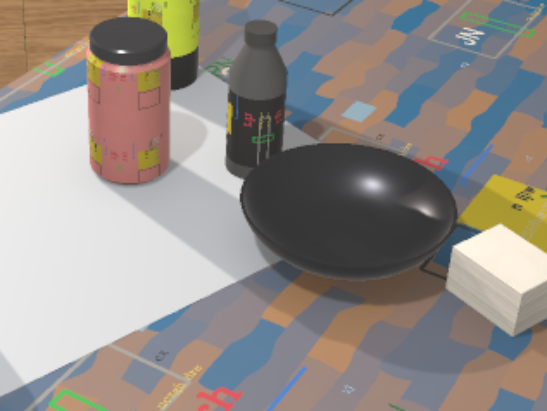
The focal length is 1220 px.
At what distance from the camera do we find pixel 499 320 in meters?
1.008

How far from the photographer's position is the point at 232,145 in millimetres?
1158

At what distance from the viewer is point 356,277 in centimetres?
100.5

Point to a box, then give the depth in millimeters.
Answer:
(506, 278), 990 millimeters

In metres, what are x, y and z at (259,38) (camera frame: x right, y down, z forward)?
(-0.013, -0.150, 1.095)

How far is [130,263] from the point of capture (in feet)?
3.450

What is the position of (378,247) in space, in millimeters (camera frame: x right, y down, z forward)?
(93, 37, 1085)

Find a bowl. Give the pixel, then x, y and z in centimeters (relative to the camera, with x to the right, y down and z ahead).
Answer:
(347, 209), at (6.8, 0.4, 112.9)

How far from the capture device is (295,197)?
3.694 feet

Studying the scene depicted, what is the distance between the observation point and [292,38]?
1.415m

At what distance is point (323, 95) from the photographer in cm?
131.0

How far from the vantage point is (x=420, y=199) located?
43.86 inches
